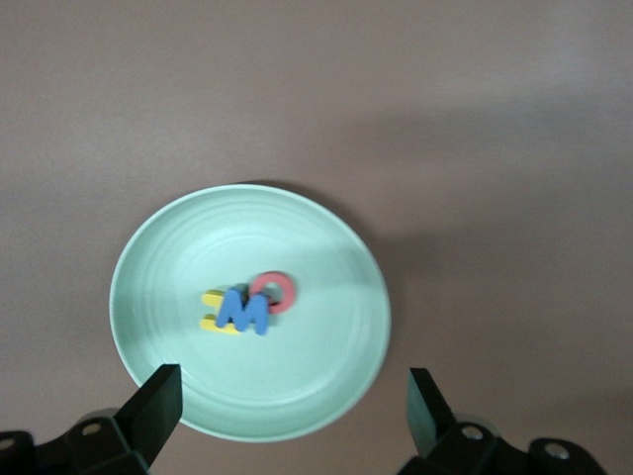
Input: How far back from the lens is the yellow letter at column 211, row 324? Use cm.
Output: 28.9 cm
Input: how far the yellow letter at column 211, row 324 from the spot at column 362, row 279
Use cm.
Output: 11.9 cm
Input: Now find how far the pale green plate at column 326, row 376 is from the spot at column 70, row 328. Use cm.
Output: 20.8 cm
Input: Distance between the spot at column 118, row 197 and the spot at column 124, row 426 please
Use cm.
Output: 20.6 cm
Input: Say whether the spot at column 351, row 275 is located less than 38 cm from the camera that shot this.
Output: yes
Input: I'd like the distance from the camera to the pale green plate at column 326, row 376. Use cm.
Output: 30.0 cm
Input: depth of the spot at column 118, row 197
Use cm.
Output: 27.9 cm
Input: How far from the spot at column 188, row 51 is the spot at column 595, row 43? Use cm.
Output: 27.1 cm
